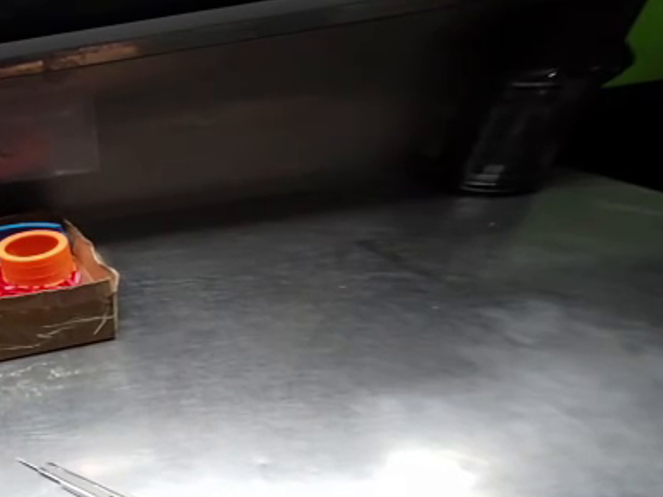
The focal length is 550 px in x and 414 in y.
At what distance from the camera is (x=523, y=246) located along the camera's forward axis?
2.241 feet

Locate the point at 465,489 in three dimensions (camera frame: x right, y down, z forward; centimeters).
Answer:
(7.2, 17.8, 36.3)

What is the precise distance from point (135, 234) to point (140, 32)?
276 millimetres

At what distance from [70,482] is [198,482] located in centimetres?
7.7

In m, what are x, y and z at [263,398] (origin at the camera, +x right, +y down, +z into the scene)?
(-0.035, 0.137, 0.405)

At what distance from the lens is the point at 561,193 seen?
33.45 inches

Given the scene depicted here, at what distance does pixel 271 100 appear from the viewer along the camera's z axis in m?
0.676

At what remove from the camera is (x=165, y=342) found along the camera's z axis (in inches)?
17.62

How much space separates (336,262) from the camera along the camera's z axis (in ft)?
2.027

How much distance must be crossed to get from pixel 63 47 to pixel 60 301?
35.0 cm

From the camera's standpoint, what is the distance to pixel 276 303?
53.0cm

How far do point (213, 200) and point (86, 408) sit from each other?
0.416 meters

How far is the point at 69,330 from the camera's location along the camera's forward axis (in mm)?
406

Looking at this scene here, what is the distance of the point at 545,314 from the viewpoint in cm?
56.1

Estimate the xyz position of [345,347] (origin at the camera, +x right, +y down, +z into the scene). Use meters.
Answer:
(0.015, 0.100, 0.479)

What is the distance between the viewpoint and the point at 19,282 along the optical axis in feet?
1.573
